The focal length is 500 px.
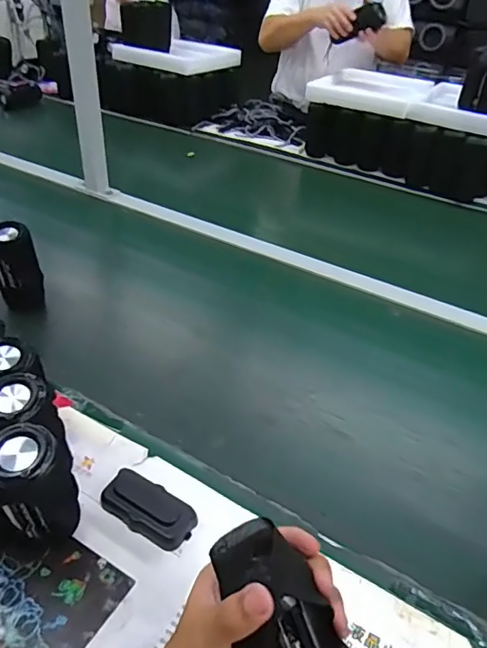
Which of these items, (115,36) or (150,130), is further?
(115,36)

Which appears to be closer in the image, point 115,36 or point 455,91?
point 455,91

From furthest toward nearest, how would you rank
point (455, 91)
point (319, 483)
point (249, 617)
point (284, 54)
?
1. point (284, 54)
2. point (455, 91)
3. point (319, 483)
4. point (249, 617)

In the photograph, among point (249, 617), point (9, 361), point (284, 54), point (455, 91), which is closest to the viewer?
point (249, 617)

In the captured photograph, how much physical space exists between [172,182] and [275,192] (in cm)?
35.8

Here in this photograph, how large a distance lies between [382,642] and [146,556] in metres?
0.24

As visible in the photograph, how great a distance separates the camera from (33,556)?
515mm

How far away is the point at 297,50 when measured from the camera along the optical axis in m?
1.72

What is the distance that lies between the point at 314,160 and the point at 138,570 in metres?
1.34

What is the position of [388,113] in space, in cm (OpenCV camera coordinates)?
(39.3, -57.4, 135.7)

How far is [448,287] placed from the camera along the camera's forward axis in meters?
1.73

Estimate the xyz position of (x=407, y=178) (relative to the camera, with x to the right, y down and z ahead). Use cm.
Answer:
(46.0, -40.8, 139.8)

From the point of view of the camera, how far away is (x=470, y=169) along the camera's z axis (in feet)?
4.21

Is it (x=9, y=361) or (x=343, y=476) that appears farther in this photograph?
(x=343, y=476)

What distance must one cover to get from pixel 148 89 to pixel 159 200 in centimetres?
36.8

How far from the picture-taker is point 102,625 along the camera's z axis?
0.47 metres

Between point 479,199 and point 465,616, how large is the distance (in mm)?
1119

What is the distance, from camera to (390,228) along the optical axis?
1.74 meters

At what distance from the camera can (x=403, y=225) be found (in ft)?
5.64

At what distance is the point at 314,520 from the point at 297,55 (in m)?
1.63

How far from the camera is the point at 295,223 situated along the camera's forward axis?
180.8 cm

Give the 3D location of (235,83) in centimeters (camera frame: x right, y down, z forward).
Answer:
(-2.8, -85.8, 177.2)

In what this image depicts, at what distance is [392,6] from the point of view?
5.378ft
